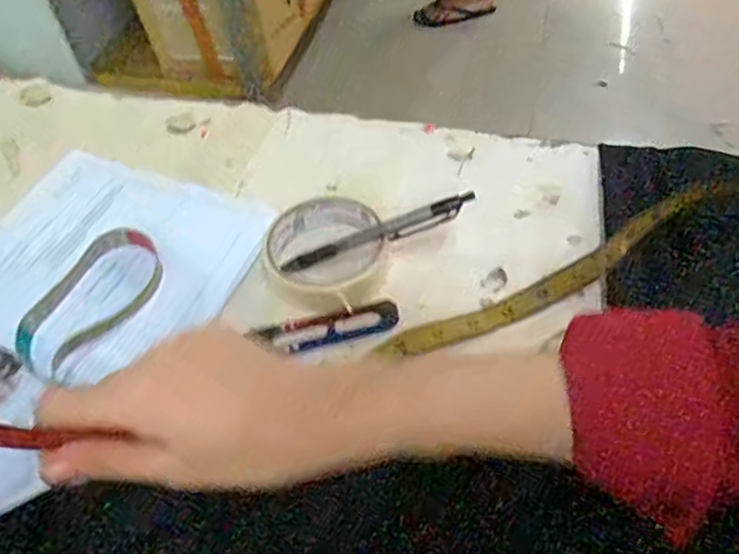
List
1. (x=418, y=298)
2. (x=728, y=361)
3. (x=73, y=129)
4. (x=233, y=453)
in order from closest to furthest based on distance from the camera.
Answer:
(x=233, y=453) < (x=728, y=361) < (x=418, y=298) < (x=73, y=129)

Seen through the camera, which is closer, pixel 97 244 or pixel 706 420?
pixel 706 420

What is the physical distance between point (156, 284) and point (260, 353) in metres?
0.190

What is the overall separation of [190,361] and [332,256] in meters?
0.183

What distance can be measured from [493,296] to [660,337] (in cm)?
13.0

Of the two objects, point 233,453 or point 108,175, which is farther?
point 108,175

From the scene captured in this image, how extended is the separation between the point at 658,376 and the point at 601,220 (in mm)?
169

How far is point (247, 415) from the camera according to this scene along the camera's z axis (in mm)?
272

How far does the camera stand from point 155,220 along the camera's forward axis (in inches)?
19.22

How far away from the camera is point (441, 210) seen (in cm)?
42.1

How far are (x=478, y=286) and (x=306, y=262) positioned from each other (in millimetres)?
118

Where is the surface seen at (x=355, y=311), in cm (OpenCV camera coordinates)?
(-0.9, 2.2, 41.9)

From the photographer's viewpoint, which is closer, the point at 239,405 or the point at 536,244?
the point at 239,405

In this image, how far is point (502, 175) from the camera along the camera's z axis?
1.629 ft

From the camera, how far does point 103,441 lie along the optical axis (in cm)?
27.0

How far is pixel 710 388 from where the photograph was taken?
11.86 inches

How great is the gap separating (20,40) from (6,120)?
1204mm

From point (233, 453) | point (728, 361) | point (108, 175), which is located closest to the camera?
point (233, 453)

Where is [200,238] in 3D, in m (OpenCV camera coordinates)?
(-0.121, -0.028, 0.467)

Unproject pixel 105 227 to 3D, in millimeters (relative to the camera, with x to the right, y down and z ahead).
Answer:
(-201, -38, 496)

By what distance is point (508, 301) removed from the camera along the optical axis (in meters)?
0.422

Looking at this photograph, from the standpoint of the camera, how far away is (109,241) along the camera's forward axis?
47.3 centimetres

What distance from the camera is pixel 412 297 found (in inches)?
16.90
